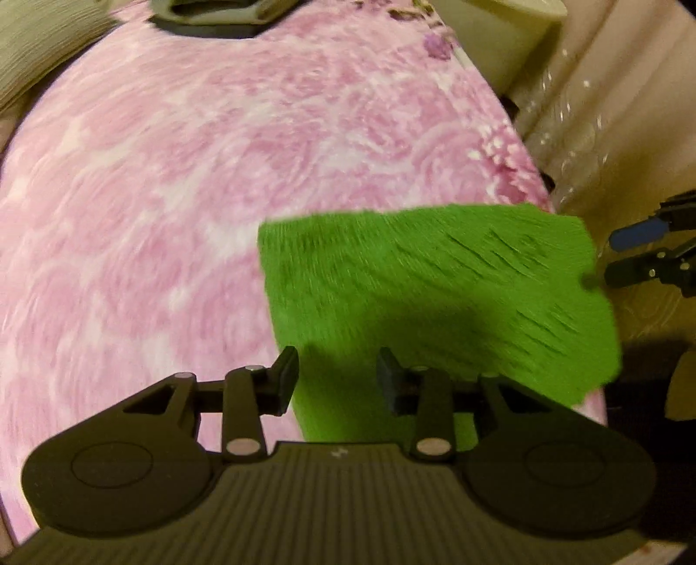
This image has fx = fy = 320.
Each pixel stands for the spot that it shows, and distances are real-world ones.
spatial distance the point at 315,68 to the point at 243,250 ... 26 centimeters
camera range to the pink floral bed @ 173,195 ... 28 centimeters
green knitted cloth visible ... yes
